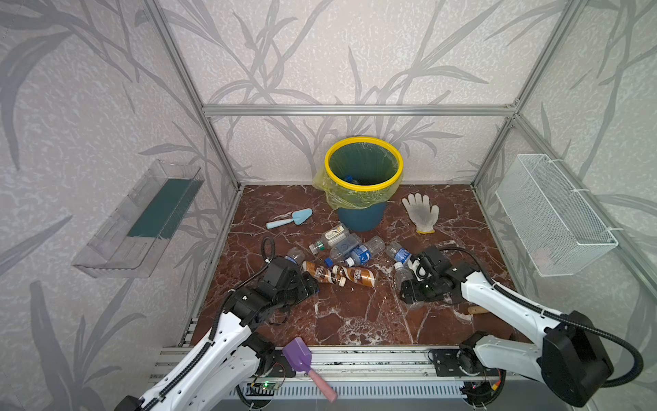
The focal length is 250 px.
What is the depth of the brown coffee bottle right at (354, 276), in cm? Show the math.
Actual size ≈ 15.5 cm
Opposite edges: (332, 276), (375, 276)
Size in the image = 375 - 332 = 43 px
Depth = focal length · actual size / size in the image = 250 · 15.5 / 43 = 90.1 cm
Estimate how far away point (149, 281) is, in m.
0.736
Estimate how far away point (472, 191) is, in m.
1.244
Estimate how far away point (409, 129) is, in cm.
107.2
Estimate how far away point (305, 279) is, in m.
0.705
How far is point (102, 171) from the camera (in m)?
0.593
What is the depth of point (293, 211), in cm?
113.4
